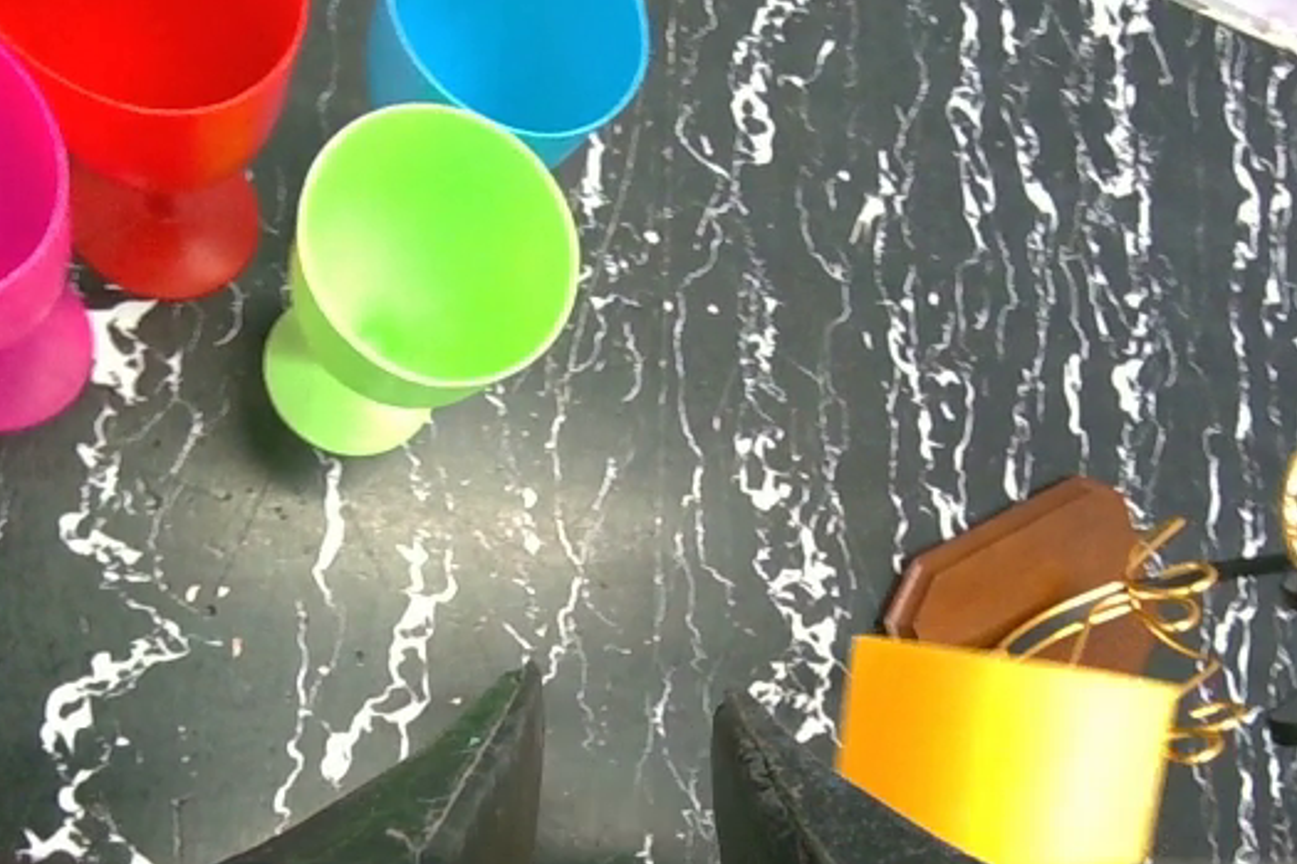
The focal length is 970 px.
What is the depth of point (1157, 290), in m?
0.67
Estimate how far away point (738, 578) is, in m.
0.51
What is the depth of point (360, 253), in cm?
32.6
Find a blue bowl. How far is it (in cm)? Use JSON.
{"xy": [540, 55], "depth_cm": 34.8}
